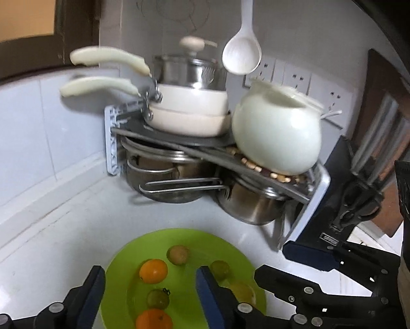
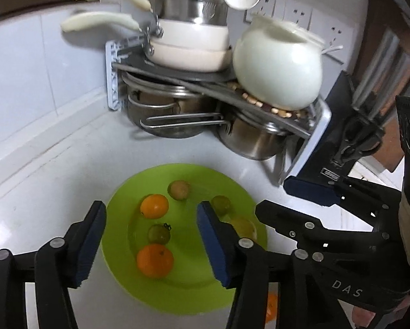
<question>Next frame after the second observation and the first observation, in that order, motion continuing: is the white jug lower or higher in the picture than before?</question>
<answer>Lower.</answer>
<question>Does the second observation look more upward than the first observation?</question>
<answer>No.</answer>
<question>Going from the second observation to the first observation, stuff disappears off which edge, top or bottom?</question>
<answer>Bottom.</answer>
